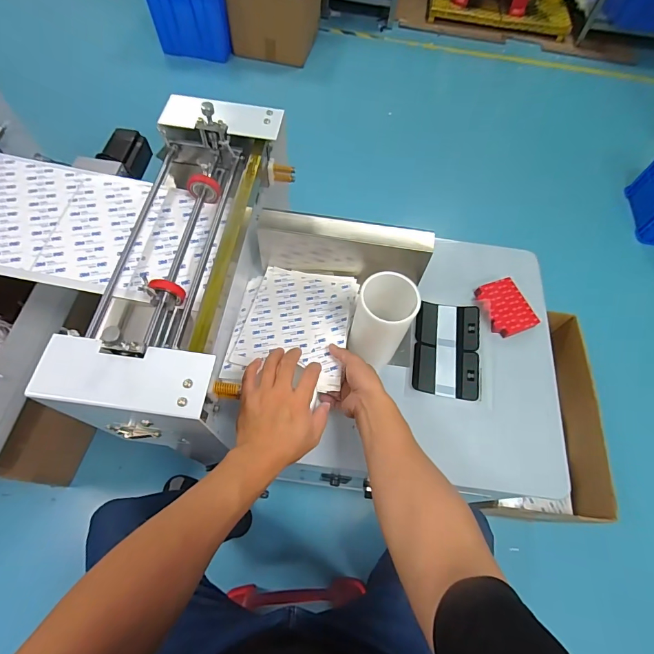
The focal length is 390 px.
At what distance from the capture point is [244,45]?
1982mm

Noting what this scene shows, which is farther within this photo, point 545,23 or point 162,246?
point 545,23

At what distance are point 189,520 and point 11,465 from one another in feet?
2.623

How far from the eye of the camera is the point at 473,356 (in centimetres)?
71.5

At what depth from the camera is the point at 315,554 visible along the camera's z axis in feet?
3.521

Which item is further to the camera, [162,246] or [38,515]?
[38,515]

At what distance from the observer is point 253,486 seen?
40.0 centimetres

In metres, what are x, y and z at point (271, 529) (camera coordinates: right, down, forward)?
(-0.155, 0.569, 1.084)

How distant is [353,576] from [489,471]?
24.82 inches

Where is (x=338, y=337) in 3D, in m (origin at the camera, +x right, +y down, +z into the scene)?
(0.019, 0.018, 0.651)

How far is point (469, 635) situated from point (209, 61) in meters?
2.459

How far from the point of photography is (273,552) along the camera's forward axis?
106.9cm

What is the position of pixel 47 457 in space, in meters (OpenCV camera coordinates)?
(-0.714, 0.333, 0.986)

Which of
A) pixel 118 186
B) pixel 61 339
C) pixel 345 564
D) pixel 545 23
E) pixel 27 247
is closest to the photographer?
pixel 61 339

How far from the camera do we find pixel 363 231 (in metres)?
0.665

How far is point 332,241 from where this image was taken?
720mm

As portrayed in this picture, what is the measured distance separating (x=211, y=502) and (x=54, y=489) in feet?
3.406

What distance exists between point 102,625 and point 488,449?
578 mm

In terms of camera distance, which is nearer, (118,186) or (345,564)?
(118,186)

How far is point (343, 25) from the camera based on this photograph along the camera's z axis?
2178 millimetres

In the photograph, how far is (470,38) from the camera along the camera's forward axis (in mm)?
2185

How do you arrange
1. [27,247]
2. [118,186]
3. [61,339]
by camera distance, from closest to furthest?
[61,339]
[27,247]
[118,186]

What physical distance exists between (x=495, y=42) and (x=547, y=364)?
2253 mm
